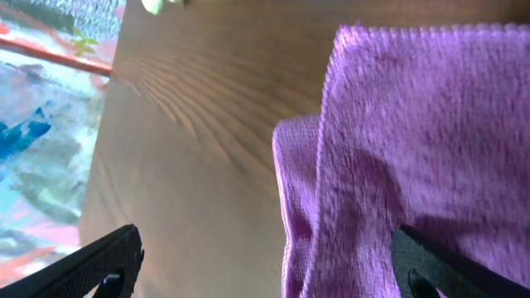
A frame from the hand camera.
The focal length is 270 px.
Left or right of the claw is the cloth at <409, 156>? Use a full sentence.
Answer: To reach the cloth at <409, 156>, the hand has to go right.
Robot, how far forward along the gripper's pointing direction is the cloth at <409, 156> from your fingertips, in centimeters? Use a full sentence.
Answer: Along the tool axis, the cloth at <409, 156> sits beyond the tool tip by 3.6 cm.
